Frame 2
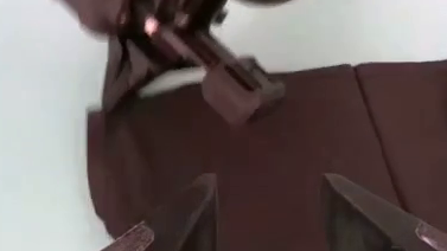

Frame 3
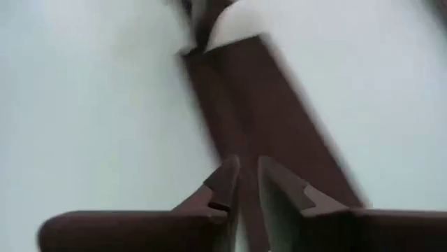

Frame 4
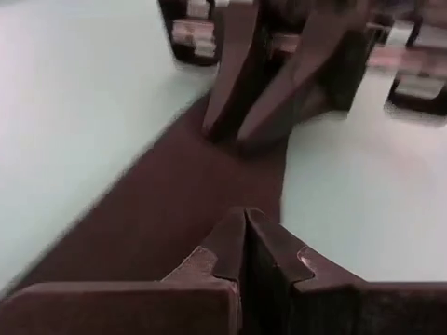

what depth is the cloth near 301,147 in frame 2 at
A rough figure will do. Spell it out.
Thirty centimetres.
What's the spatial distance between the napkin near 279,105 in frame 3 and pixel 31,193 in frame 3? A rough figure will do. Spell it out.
Twenty-seven centimetres.
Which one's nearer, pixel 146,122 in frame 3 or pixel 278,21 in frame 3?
Pixel 146,122 in frame 3.
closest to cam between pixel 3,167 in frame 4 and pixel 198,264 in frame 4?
Pixel 198,264 in frame 4.
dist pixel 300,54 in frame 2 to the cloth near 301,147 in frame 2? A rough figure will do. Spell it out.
Ten centimetres.
